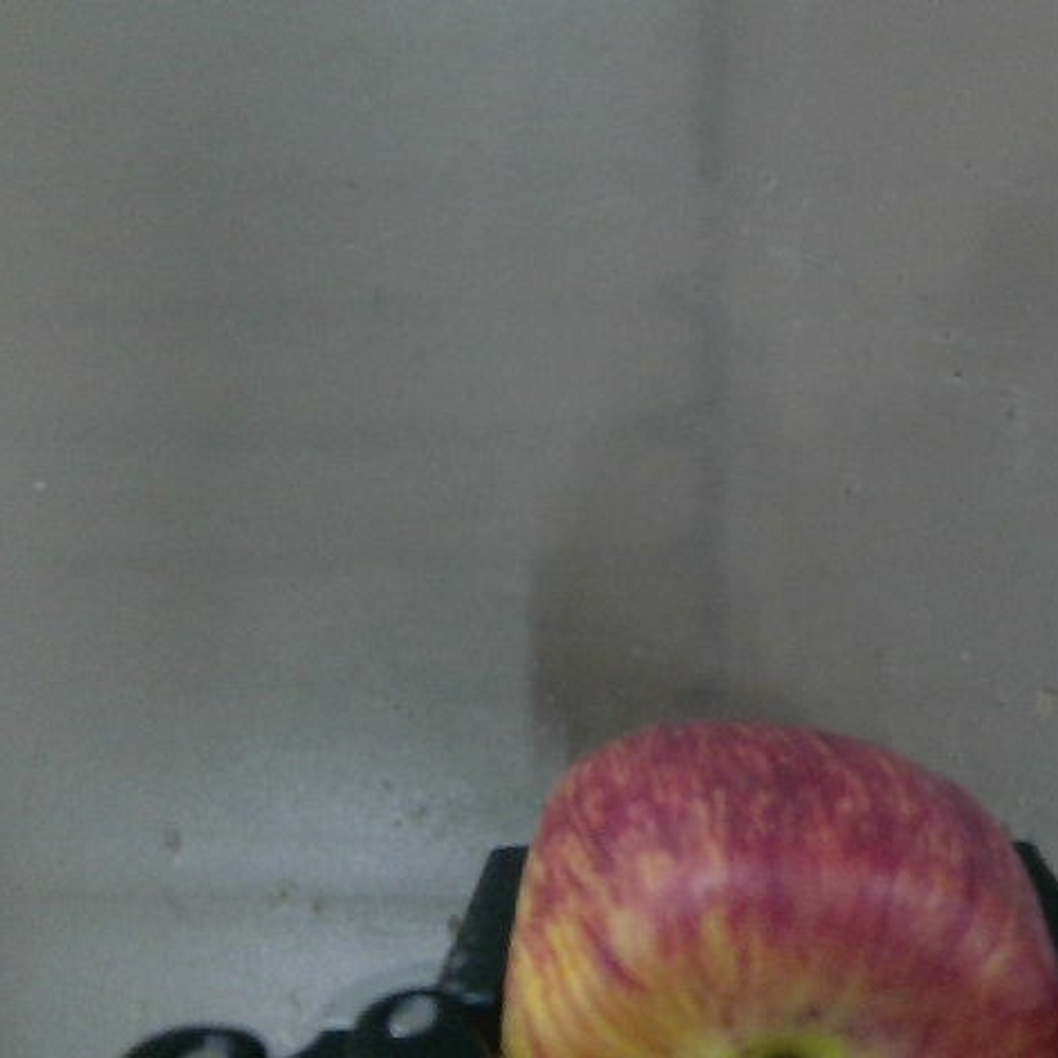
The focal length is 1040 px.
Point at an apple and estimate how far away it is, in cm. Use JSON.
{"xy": [745, 888], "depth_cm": 10.6}
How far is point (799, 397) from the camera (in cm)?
15.5
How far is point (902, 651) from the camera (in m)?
0.157
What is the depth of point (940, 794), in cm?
12.2
